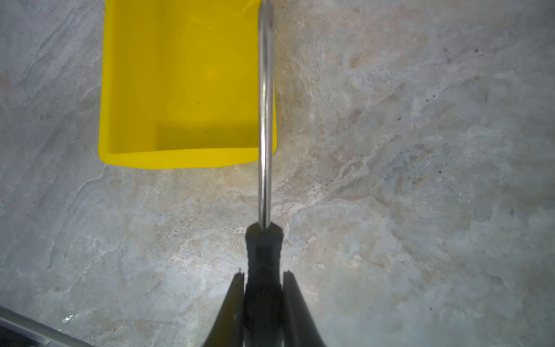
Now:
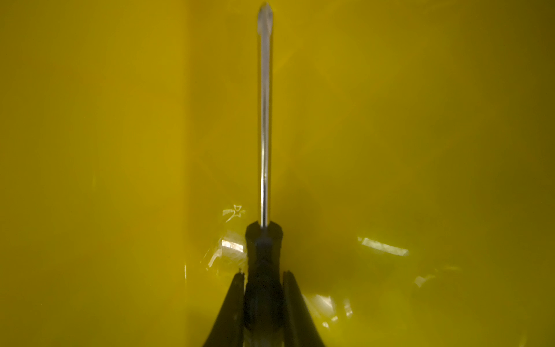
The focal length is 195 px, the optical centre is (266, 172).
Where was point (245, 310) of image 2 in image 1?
on the gripper
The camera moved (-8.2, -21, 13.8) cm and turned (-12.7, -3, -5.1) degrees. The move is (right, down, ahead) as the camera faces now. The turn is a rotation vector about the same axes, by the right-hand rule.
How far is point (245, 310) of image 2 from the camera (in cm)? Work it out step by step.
Same point in image 1: it moves with the camera, so can't triangulate
Estimated depth: about 7.2 cm
